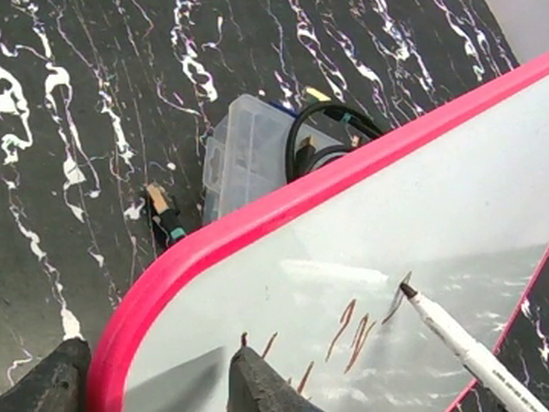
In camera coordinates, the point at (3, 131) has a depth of 40.8 centimetres.
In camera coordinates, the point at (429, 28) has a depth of 82.1 centimetres.
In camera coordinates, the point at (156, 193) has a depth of 45.5 centimetres.
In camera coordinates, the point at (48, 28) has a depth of 46.9 centimetres.
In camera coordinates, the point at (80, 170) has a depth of 43.2 centimetres.
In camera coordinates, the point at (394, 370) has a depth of 27.8 centimetres.
